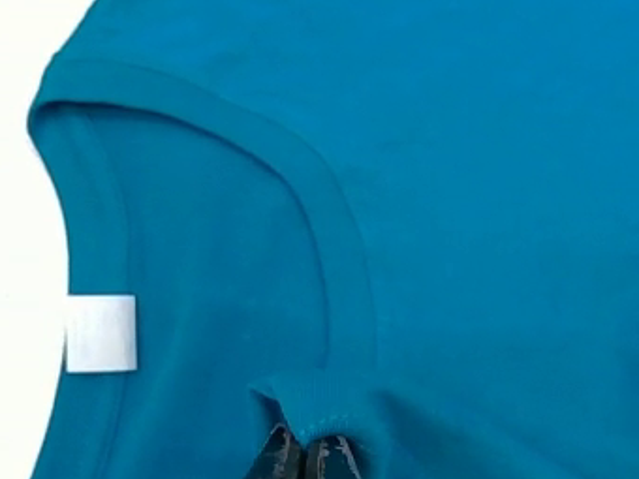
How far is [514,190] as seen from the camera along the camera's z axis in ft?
0.865

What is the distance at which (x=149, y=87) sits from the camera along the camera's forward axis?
277mm

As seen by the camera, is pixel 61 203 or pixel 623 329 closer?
pixel 623 329

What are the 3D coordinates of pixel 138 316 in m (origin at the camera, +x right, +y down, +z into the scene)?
(-0.062, 0.027, 0.254)

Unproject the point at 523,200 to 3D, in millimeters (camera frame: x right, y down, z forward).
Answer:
(73, -14, 262)

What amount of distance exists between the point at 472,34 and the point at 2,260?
7.62 inches

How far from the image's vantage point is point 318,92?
0.917 ft

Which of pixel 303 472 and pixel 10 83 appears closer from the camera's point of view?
pixel 303 472

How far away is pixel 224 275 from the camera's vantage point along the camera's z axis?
25.9cm

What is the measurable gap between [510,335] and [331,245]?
69 millimetres

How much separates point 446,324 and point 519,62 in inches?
4.17

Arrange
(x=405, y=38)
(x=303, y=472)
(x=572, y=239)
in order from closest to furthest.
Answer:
(x=303, y=472)
(x=572, y=239)
(x=405, y=38)

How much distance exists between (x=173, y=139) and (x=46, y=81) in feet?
0.164

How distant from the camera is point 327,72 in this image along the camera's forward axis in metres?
0.282

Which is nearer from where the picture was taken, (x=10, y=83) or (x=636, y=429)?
(x=636, y=429)

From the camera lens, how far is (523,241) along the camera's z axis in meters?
0.257

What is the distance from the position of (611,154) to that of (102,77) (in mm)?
188

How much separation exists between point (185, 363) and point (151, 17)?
0.134 meters

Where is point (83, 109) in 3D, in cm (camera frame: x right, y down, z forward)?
(-8.7, -4.7, 27.9)

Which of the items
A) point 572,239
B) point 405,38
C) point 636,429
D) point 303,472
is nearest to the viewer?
point 303,472

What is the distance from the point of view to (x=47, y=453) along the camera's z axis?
237 mm

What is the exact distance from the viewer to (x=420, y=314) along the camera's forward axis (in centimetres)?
25.0

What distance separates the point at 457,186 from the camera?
265 mm
